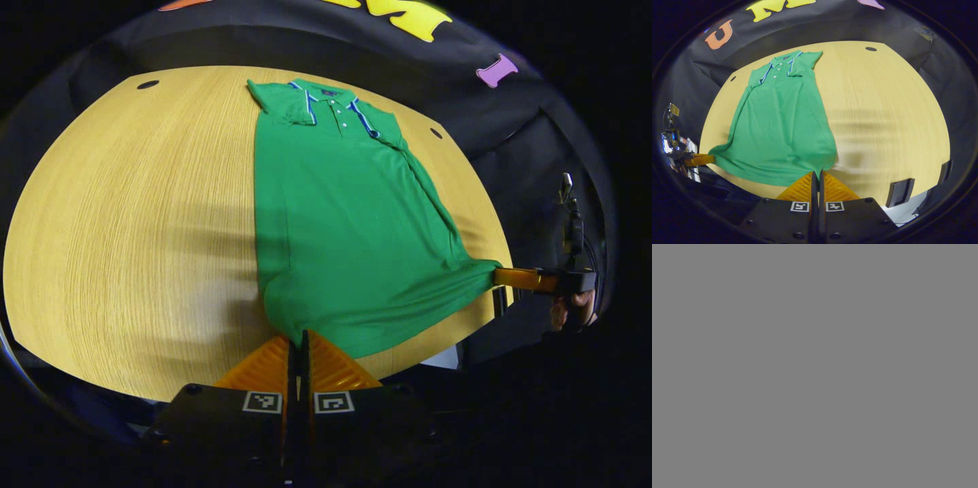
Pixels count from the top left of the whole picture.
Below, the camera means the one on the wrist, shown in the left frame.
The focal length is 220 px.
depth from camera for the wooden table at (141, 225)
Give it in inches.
6.0
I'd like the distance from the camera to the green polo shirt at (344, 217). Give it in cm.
24.5
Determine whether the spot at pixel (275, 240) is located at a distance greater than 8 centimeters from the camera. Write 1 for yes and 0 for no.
1
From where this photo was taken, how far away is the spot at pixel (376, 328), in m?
0.206
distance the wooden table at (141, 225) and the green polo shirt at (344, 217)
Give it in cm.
21.7
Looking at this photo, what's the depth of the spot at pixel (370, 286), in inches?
8.8
